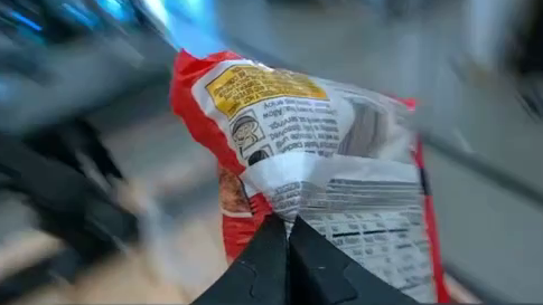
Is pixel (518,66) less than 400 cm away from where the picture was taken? Yep.
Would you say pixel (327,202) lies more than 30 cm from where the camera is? Nope.
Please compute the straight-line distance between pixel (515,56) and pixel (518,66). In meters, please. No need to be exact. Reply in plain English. A string stretched from pixel (515,56) to pixel (518,66) would measure 0.09 m.
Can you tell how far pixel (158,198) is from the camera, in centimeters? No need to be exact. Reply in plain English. From where the picture was taken, pixel (158,198) is about 70 cm away.
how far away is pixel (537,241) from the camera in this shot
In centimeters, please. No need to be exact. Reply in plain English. The camera is separated from pixel (537,241) by 137 cm.
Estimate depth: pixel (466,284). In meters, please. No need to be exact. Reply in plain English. In camera coordinates, pixel (466,284) has a depth of 1.30 m.
